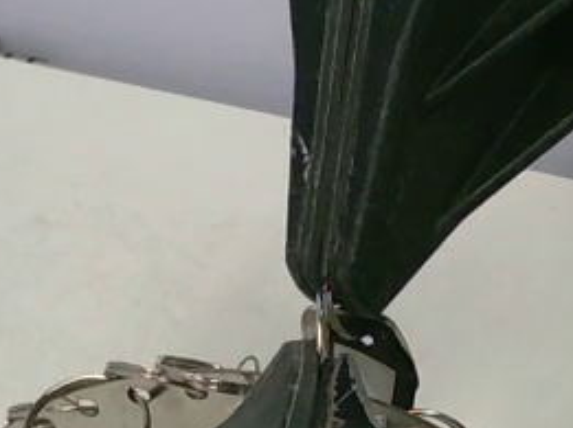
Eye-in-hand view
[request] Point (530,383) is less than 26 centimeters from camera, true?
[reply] nope
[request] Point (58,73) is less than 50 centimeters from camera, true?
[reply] nope
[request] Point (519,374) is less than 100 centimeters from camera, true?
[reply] yep
